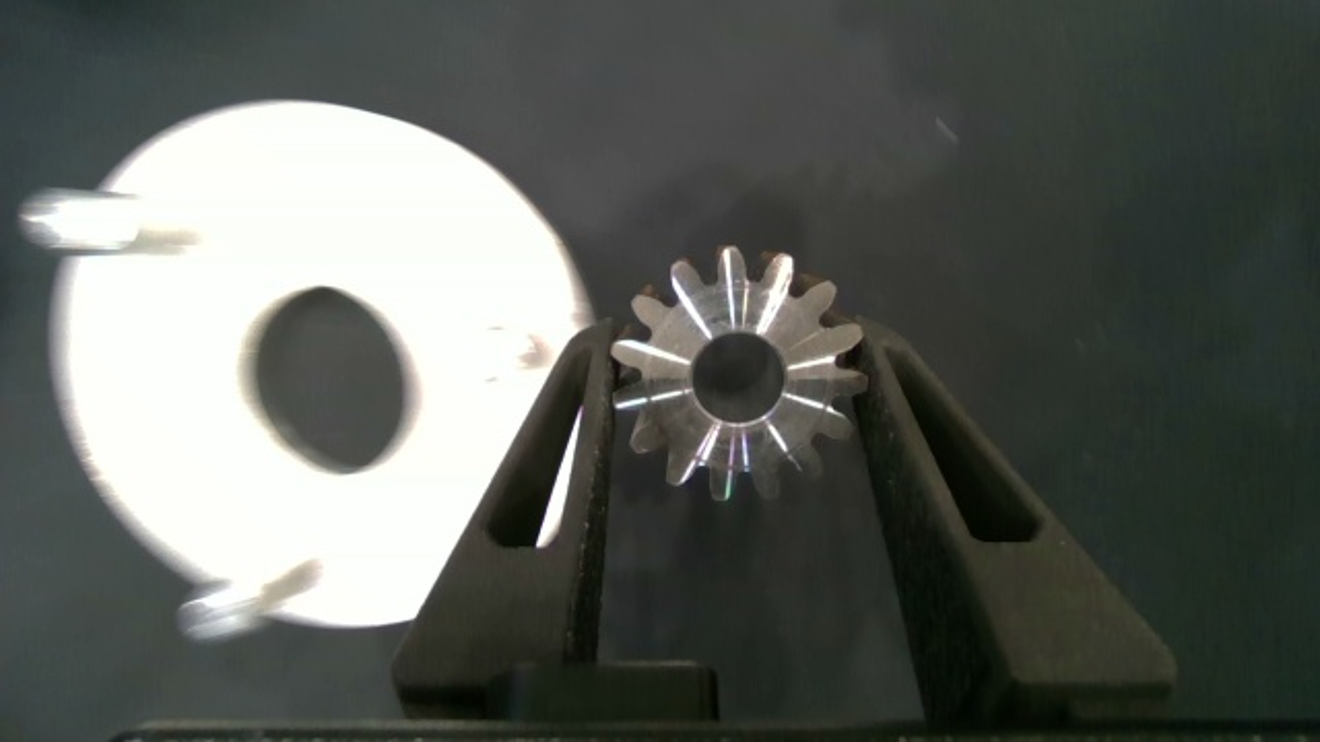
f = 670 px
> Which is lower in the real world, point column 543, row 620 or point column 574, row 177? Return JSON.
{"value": "point column 574, row 177"}
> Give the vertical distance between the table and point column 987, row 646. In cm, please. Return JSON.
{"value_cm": 10.9}
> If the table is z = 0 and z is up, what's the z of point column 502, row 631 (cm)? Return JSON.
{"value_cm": 11.2}
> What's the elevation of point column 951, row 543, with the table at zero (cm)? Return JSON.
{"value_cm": 9.9}
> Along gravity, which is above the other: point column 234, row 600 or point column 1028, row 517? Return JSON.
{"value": "point column 1028, row 517"}
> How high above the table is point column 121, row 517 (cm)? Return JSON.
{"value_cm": 0.0}
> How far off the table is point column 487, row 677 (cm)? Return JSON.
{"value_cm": 11.6}
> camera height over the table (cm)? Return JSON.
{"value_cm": 17.2}
